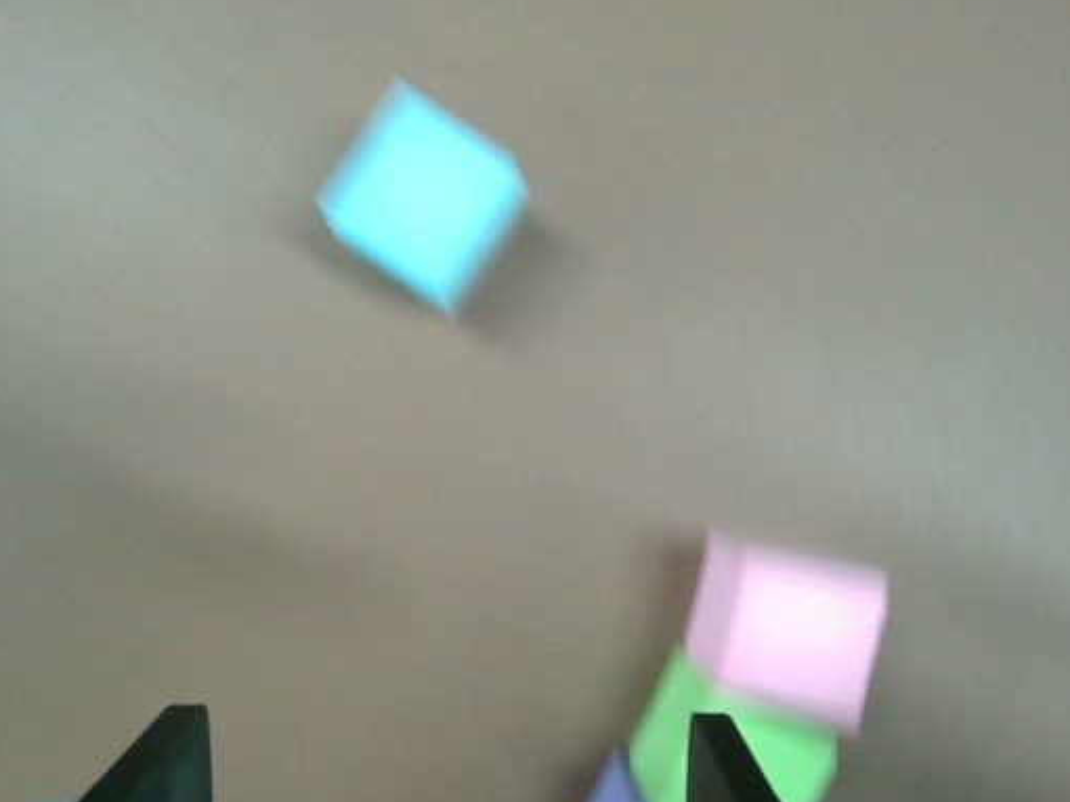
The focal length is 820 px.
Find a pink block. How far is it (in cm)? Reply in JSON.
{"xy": [785, 624], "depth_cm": 34.4}
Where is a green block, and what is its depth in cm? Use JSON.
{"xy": [796, 750], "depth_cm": 34.9}
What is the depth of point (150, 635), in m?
0.396
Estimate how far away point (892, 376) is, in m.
0.400
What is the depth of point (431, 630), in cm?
40.0
